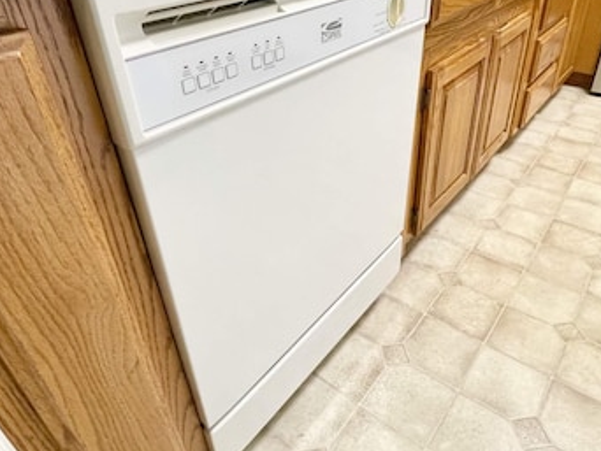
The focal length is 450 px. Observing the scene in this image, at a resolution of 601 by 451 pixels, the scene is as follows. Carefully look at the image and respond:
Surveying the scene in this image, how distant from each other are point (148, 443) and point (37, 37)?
18.0 inches

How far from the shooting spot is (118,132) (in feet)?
1.29

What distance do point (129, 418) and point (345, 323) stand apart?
492mm

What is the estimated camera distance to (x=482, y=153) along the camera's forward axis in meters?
1.31

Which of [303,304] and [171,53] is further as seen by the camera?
[303,304]

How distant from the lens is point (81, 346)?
44 cm

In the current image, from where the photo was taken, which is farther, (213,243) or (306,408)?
(306,408)

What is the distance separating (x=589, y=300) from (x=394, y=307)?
0.47 m

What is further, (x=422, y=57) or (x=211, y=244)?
(x=422, y=57)

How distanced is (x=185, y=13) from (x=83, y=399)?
373mm

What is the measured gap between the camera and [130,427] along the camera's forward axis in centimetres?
54

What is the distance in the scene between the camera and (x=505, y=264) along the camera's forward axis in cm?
119

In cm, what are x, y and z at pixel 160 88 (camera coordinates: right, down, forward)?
(-12, -12, 39)

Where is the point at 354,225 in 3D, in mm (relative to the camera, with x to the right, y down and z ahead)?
(98, -5, 796)

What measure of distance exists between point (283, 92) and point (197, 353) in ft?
1.10

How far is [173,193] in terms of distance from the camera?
45 centimetres

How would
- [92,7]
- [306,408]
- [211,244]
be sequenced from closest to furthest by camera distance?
[92,7], [211,244], [306,408]

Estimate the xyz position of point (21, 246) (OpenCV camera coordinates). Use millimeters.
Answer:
(-212, 13, 364)

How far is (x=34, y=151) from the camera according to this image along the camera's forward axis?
343 mm

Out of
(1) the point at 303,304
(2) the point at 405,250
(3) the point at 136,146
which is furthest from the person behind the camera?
(2) the point at 405,250

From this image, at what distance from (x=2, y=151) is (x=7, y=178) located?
2cm

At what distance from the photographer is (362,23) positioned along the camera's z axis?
561 mm

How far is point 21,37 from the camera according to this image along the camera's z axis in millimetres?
317
